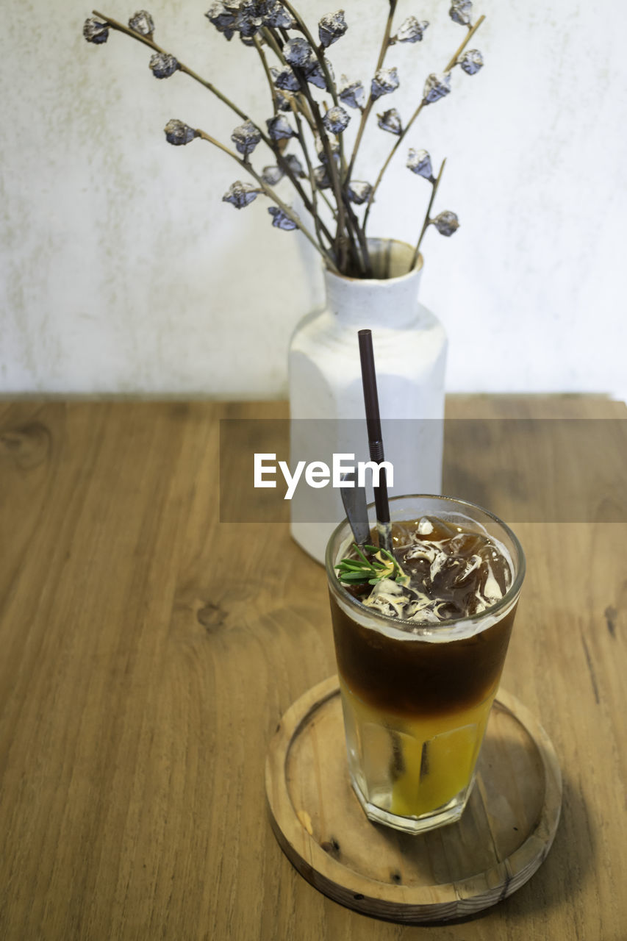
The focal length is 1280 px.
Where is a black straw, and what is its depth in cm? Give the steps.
Position in the image: (375, 436)
Endpoints: (364, 330), (388, 550)
Size in the image = √((388 − 364)² + (550 − 330)²) = 221 px
True size ≈ 10.3 cm
Distance from the camera = focal length × true size ÷ size in the image = 1280 × 10.3 ÷ 221 = 59.7 cm
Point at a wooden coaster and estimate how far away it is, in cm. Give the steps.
Position in the image: (401, 857)
Endpoints: (268, 803), (553, 832)
Size in the image = √((553 − 268)² + (832 − 803)²) = 286 px
True size ≈ 13.8 cm
Distance from the camera = focal length × true size ÷ size in the image = 1280 × 13.8 ÷ 286 = 61.8 cm
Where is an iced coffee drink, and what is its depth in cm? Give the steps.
Position in the image: (423, 654)
Endpoints: (403, 829), (436, 499)
Size in the image = √((436 − 403)² + (829 − 499)²) = 332 px
True size ≈ 15.2 cm
Distance from the camera = focal length × true size ÷ size in the image = 1280 × 15.2 ÷ 332 = 58.6 cm
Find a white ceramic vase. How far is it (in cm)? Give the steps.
Position in the image: (342, 386)
Endpoints: (323, 561), (396, 242)
Size in the image = √((396 − 323)² + (561 − 242)²) = 327 px
True size ≈ 18.8 cm
Distance from the camera = focal length × true size ÷ size in the image = 1280 × 18.8 ÷ 327 = 73.6 cm
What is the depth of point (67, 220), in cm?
91.7
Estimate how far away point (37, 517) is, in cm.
83.7
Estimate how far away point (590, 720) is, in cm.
67.8
